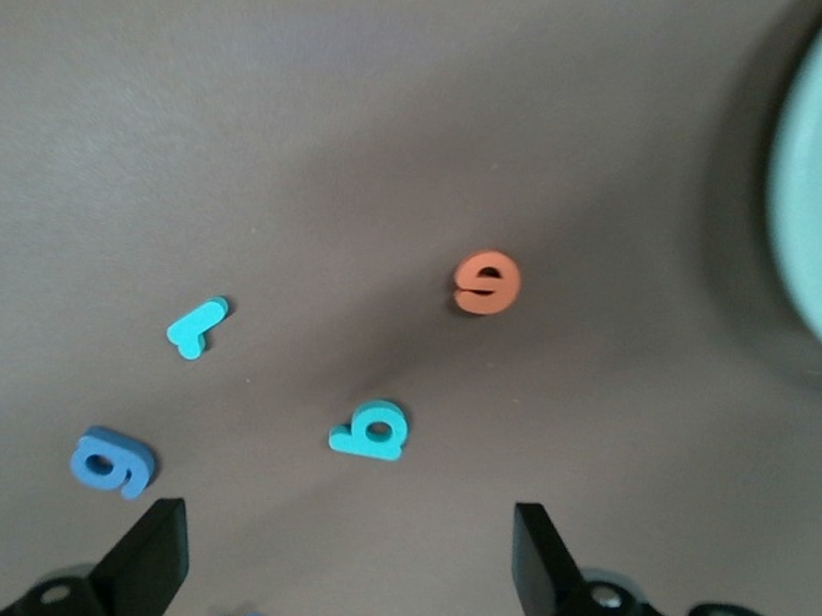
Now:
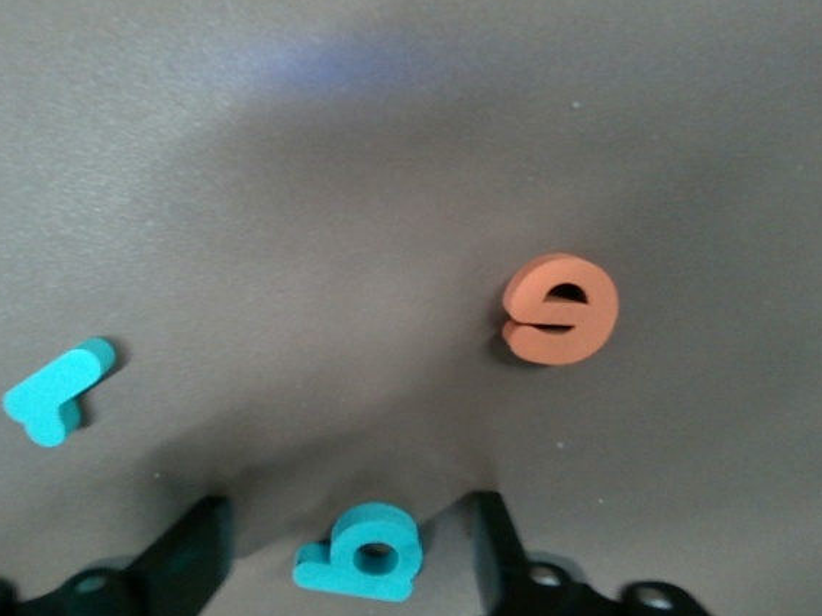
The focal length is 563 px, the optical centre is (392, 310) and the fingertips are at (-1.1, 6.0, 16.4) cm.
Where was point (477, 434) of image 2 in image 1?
[440, 356]
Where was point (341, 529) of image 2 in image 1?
[358, 413]
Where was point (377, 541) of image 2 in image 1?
[380, 421]
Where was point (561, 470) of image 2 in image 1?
[491, 380]
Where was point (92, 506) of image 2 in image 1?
[208, 400]
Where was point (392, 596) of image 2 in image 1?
[388, 456]
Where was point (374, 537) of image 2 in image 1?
[378, 418]
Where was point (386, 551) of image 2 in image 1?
[385, 427]
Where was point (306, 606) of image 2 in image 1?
[337, 462]
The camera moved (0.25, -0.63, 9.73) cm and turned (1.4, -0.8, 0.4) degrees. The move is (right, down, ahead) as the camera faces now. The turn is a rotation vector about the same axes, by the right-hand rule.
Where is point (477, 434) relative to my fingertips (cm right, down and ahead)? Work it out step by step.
Match in image 1: (440, 356)
Lens distortion: small
Corrected for the turn = (440, 356) rotated by (-1.4, 0.8, -0.4) degrees = (448, 370)
Shift in y = 370 - 434 = -64 px
Pixels from centre = 370 - 310 = 60 px
Depth = (focal length · move down - pixels from centre · move ahead) / shift = (563 · (-0.63) - 60 · 9.73) / (-64) = (-354.69 - 583.8) / (-64) = -938.49 / (-64) = 14.7 cm
Right of the camera = (x - centre x) · depth / focal length = (477 - 392) · 14.7 / 563 = 2.2 cm
Down from the camera = (y - centre y) · depth / focal length = (434 - 310) · 14.7 / 563 = 3.2 cm
Offset = (right, down, depth) - fingertips = (2.2, 3.2, 14.7) - (-1.1, 6.0, 16.4) = (3.3, -2.8, -1.7) cm
Between the fingers? no
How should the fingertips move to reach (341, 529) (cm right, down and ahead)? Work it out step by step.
Match in image 1: (358, 413)
Lens distortion: small
Corrected for the turn = (358, 413) rotated by (-1.4, 0.8, -0.4) degrees = (367, 427)
Shift in y = 427 - 529 = -102 px
Pixels from centre = 427 - 310 = 117 px
Depth = (focal length · move down - pixels from centre · move ahead) / shift = (563 · (-0.63) - 117 · 9.73) / (-102) = (-354.69 - 1138.41) / (-102) = -1493.1 / (-102) = 14.6 cm
Right of the camera = (x - centre x) · depth / focal length = (341 - 392) · 14.6 / 563 = -1.3 cm
Down from the camera = (y - centre y) · depth / focal length = (529 - 310) · 14.6 / 563 = 5.7 cm
Offset = (right, down, depth) - fingertips = (-1.3, 5.7, 14.6) - (-1.1, 6.0, 16.4) = (-0.2, -0.3, -1.8) cm
Between the fingers? yes
